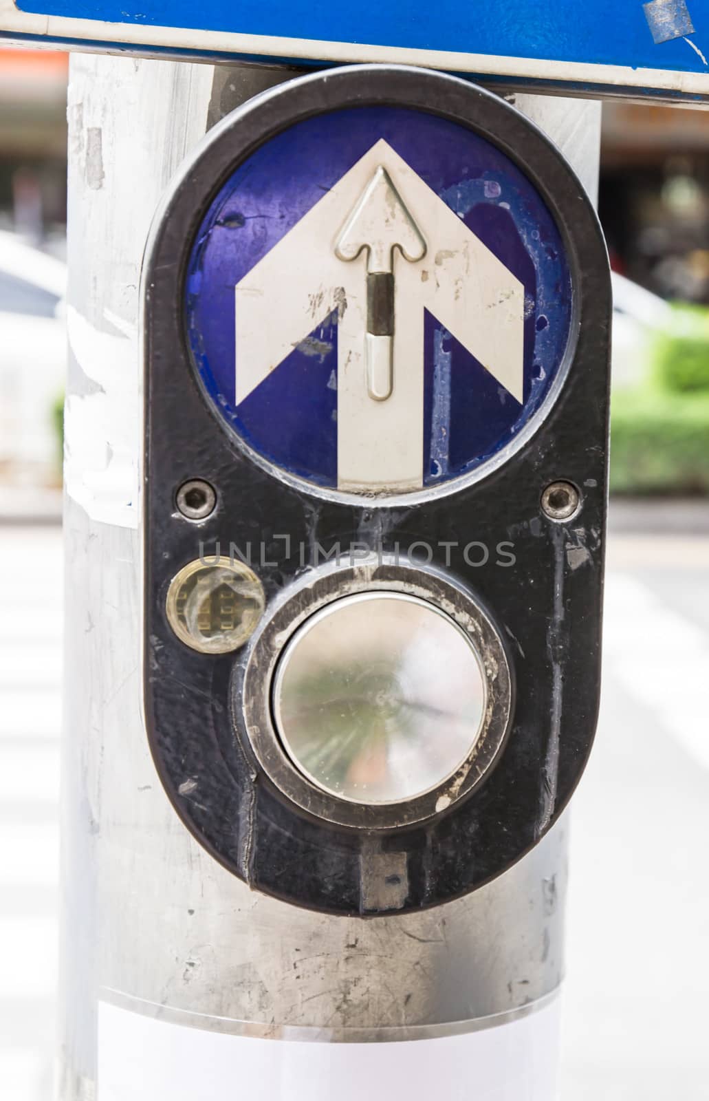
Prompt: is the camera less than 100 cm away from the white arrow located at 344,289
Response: Yes

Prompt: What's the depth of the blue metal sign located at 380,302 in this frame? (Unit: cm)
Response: 55.2 cm

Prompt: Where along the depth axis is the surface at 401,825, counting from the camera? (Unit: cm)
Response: 55.4 cm

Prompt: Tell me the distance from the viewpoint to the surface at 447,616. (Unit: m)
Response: 0.552 m

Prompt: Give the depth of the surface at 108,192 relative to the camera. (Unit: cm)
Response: 62.1 cm

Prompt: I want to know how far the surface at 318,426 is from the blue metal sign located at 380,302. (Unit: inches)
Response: 1.4 in

